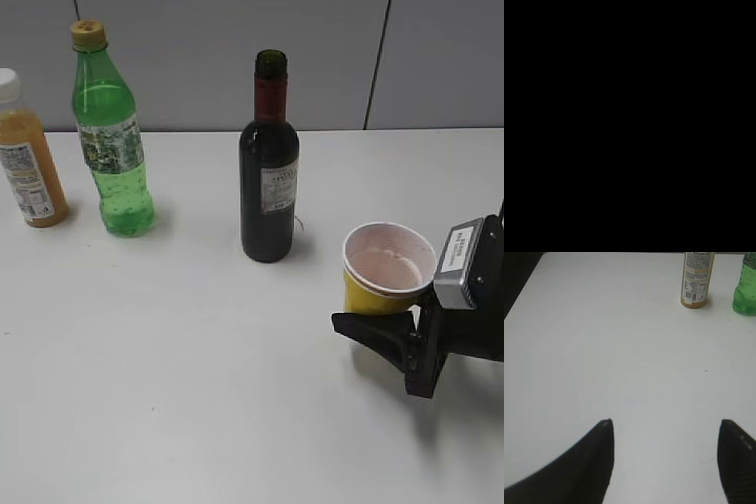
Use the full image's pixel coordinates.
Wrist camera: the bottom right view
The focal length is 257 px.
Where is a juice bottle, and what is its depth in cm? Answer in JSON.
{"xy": [696, 283], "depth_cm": 47.1}
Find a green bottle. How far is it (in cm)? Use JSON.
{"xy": [754, 283], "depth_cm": 45.0}
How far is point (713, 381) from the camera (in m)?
0.41
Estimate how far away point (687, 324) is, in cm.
49.0
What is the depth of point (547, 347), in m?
0.45
